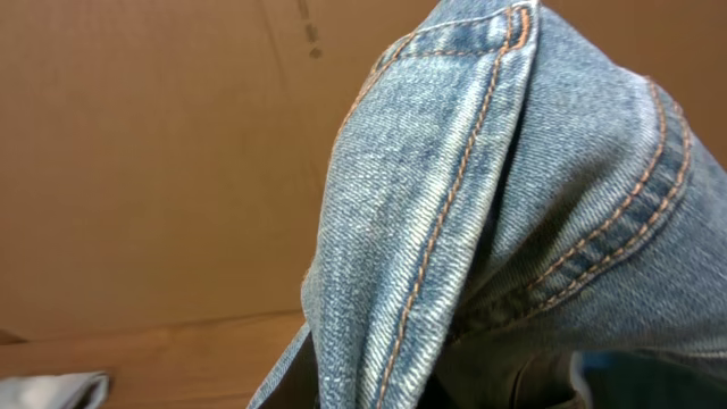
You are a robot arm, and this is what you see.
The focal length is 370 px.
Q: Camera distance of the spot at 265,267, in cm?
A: ~70.9 cm
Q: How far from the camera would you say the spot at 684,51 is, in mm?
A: ~430 mm
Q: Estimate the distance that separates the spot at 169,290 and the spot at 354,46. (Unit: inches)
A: ~24.4 in
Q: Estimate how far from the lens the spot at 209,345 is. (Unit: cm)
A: ~77.8 cm
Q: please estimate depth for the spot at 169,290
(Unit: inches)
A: ~29.9 in
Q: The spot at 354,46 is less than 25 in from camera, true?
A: yep
